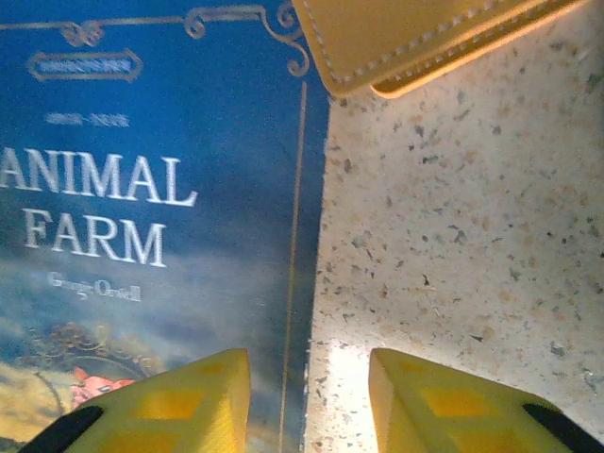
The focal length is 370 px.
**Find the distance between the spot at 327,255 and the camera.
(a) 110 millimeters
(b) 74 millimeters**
a

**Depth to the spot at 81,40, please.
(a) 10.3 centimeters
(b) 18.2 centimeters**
a

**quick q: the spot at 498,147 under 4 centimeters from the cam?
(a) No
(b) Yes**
a

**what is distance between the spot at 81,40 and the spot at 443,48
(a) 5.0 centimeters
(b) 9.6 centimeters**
b

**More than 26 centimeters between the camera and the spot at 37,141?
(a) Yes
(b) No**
b

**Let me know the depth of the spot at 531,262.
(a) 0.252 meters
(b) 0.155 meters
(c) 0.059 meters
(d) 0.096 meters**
d

